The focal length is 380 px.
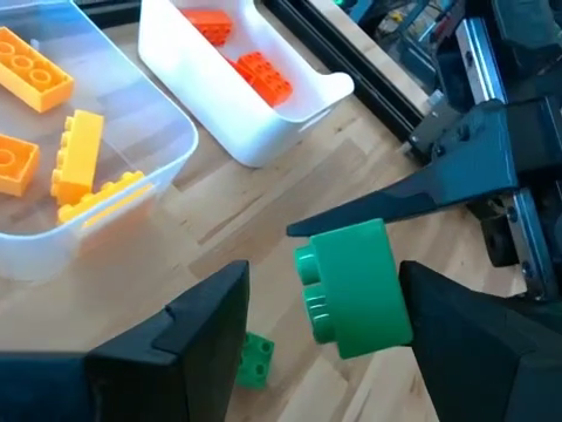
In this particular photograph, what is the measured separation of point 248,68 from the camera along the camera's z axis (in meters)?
0.428

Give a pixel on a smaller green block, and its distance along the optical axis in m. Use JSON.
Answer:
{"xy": [255, 359], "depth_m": 0.268}

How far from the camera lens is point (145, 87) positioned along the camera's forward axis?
296mm

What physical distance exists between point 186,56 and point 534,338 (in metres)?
0.348

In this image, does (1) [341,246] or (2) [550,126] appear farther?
(2) [550,126]

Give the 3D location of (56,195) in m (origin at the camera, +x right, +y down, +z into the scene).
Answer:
(-0.154, -0.011, 0.265)

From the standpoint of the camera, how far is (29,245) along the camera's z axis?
19.4 cm

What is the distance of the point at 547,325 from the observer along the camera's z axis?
0.421 feet

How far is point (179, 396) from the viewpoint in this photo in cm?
5.8

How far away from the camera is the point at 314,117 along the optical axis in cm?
35.3

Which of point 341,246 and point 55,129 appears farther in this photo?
point 55,129

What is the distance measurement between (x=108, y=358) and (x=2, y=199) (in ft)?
0.923

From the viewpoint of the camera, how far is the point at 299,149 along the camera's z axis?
0.435 meters

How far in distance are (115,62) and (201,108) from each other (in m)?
0.088

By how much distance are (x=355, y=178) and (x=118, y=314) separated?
0.989 ft

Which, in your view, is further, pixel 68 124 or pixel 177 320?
pixel 68 124

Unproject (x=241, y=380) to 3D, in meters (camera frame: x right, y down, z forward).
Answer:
(-0.027, 0.117, 0.261)

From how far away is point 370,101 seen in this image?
0.548 m
